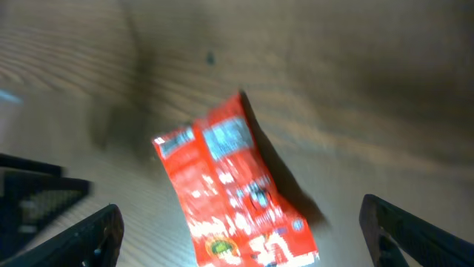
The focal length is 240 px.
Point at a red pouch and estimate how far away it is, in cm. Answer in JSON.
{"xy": [250, 232], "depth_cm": 21.3}
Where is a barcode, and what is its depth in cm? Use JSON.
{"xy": [185, 136], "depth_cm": 24.0}
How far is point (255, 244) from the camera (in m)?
0.214
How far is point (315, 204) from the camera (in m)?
0.222
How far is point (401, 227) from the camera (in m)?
0.072
